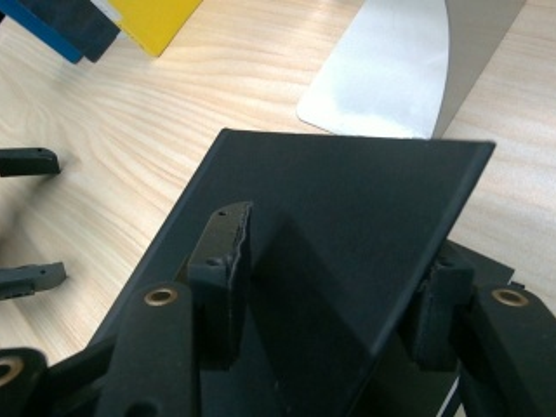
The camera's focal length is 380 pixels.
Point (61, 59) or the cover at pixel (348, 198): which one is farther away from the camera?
Point (61, 59)
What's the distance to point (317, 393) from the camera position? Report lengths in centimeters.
7.6 cm
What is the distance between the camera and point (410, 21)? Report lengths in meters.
0.212 m
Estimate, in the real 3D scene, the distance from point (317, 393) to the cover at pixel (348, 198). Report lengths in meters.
0.046 m
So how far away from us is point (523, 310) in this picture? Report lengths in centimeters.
6.5 cm
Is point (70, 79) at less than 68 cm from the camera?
Yep
